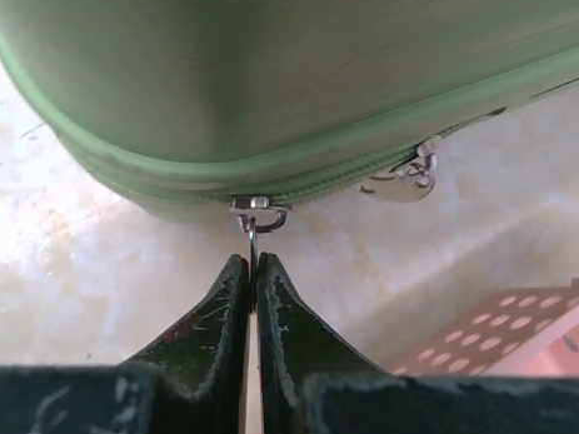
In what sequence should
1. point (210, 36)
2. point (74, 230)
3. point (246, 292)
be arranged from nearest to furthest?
1. point (210, 36)
2. point (246, 292)
3. point (74, 230)

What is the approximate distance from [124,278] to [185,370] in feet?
0.577

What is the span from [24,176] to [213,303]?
6.69 inches

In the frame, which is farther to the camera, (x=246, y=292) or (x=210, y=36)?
(x=246, y=292)

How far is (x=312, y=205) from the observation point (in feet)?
0.847

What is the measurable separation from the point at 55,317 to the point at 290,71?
0.653 ft

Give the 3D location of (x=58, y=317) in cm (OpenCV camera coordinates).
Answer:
(-10.2, 4.4, 23.5)

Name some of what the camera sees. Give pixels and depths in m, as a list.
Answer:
- luggage (302,18): 0.064 m

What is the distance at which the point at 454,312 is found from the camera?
0.866 ft

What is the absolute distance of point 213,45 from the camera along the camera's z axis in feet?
0.211

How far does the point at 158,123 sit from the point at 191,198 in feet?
0.124

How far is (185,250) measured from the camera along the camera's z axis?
0.246 m

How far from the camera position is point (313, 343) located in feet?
0.294

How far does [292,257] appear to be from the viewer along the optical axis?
0.834ft

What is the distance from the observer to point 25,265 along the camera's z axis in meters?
0.235

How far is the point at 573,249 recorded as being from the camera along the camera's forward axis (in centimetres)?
27.7

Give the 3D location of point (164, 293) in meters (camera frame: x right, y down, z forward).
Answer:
(-0.057, 0.034, 0.243)

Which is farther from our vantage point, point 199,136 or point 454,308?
point 454,308
